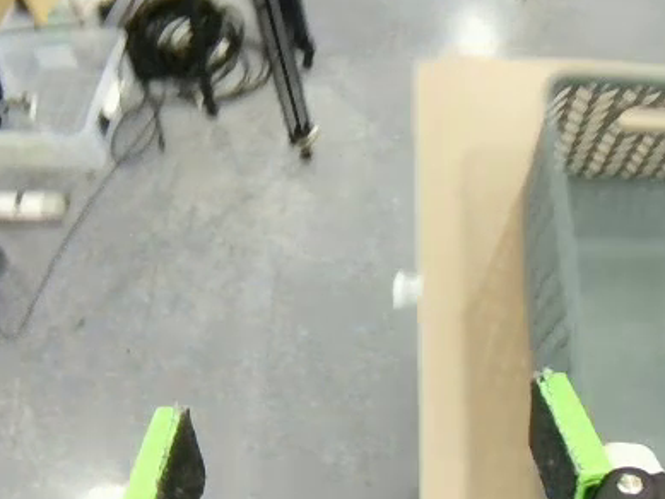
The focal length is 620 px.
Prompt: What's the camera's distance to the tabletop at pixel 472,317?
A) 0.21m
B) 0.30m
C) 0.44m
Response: C

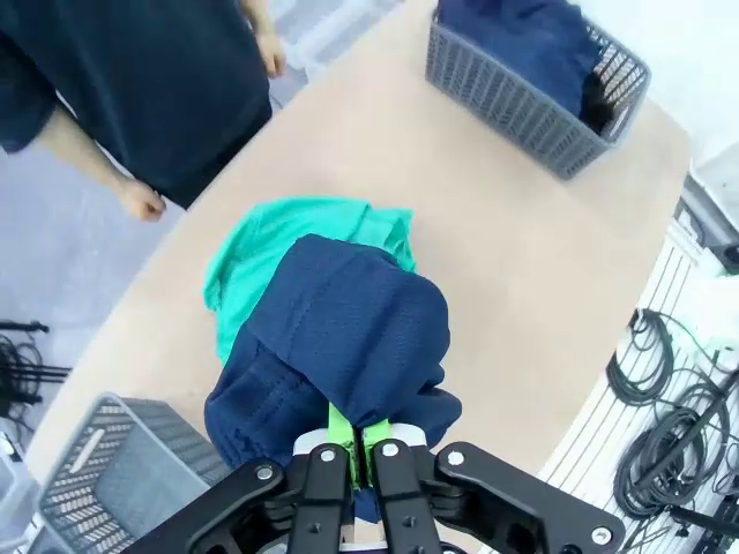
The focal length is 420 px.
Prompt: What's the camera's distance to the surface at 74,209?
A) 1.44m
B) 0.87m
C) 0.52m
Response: A

